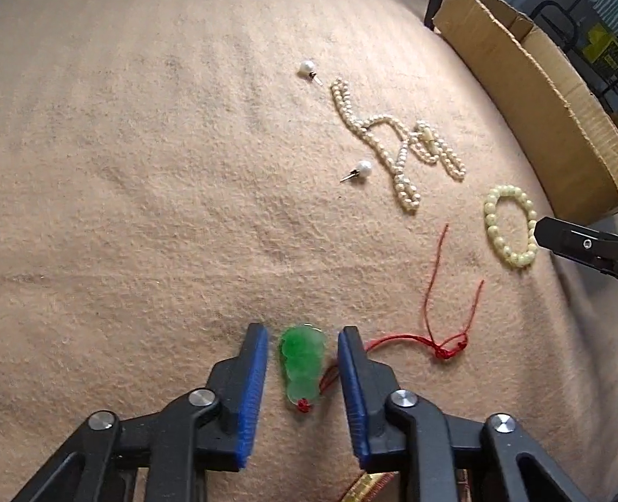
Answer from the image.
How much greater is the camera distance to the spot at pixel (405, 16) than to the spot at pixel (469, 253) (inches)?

It's 3.7 inches farther away.

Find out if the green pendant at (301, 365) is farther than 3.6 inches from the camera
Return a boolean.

True

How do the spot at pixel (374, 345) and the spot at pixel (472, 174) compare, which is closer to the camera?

Pretty sure it's the spot at pixel (374, 345).

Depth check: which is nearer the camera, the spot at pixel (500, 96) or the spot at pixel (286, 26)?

The spot at pixel (286, 26) is closer.

